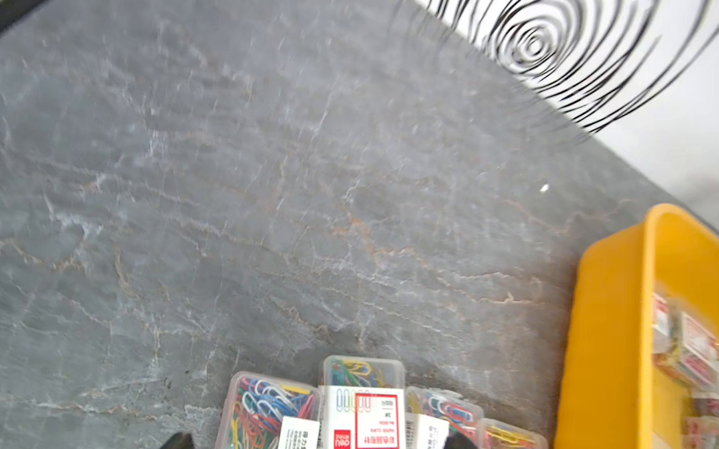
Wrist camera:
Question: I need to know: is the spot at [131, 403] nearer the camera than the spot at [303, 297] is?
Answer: Yes

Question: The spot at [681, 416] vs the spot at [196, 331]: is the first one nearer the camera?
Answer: No

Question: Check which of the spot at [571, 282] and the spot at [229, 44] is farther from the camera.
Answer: The spot at [571, 282]

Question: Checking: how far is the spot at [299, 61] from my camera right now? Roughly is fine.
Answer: 0.30 m

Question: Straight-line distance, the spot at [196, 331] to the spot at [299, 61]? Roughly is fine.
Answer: 0.23 m

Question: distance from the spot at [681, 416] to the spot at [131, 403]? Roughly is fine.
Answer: 0.45 m

